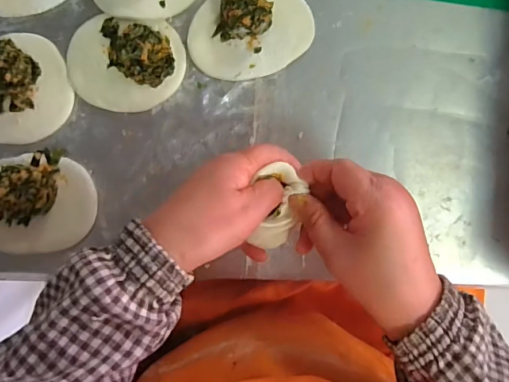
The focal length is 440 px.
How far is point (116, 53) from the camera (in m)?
0.337
